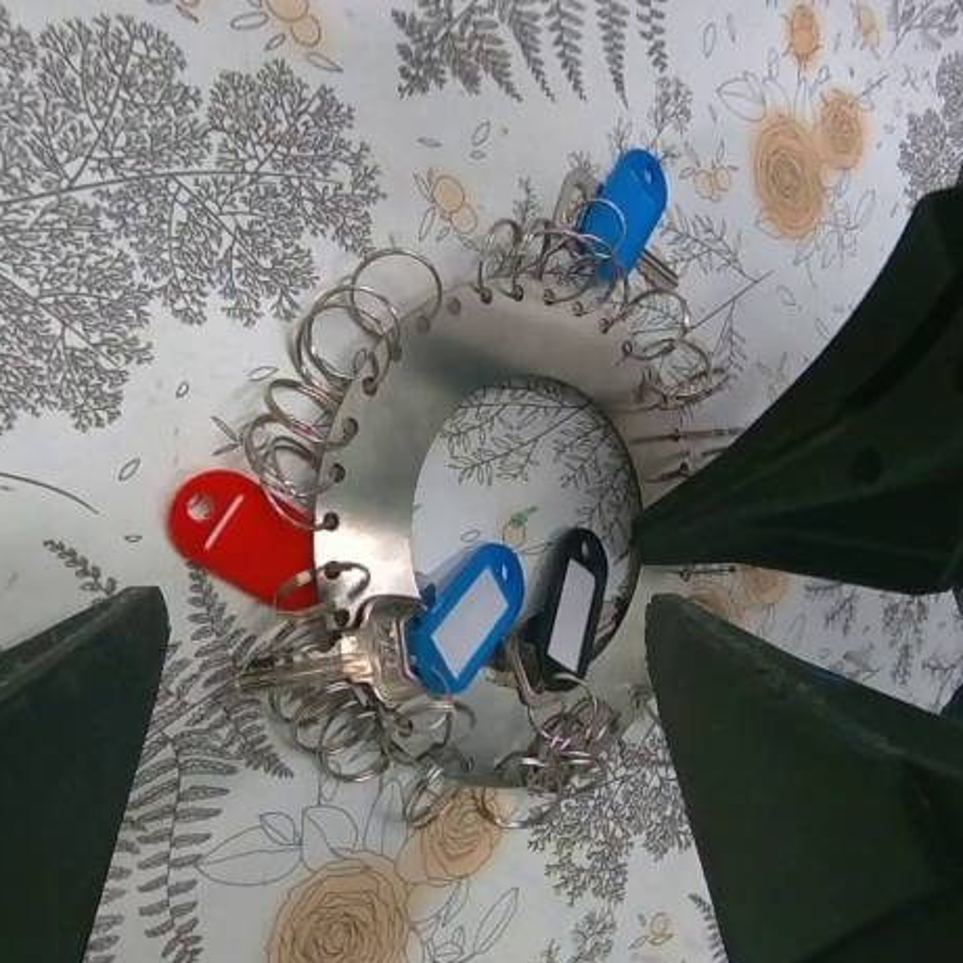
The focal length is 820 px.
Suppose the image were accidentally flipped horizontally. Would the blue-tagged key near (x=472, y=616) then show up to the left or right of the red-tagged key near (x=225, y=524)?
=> Left
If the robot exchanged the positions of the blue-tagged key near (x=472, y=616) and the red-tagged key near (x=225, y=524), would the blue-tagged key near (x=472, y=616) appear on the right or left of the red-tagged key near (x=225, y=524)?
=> Left
